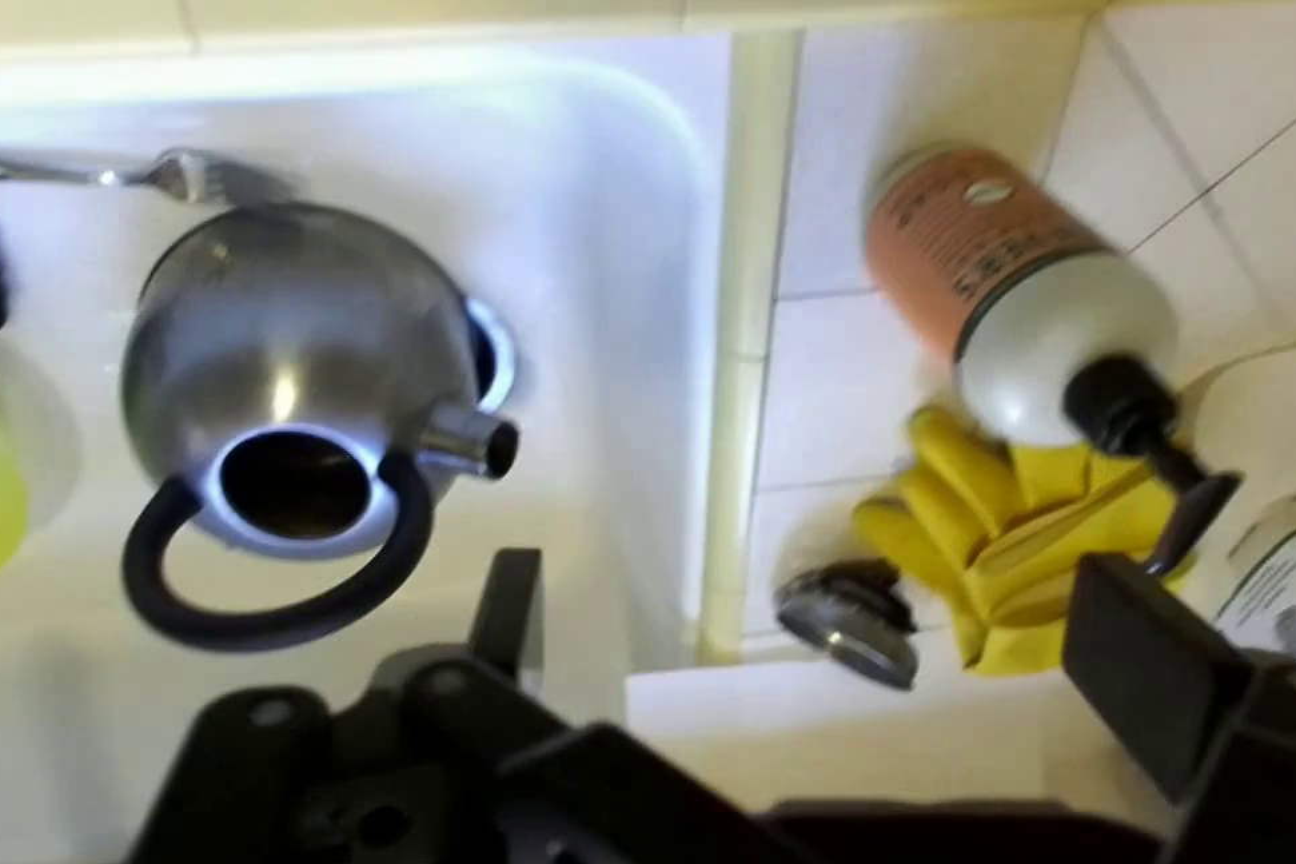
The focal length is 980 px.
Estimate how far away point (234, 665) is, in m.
0.69
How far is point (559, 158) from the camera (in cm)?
51.8
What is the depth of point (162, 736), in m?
0.65
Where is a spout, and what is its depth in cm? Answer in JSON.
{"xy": [470, 442], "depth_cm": 49.6}
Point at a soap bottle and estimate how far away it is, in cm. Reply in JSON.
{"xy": [1028, 302], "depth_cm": 29.4}
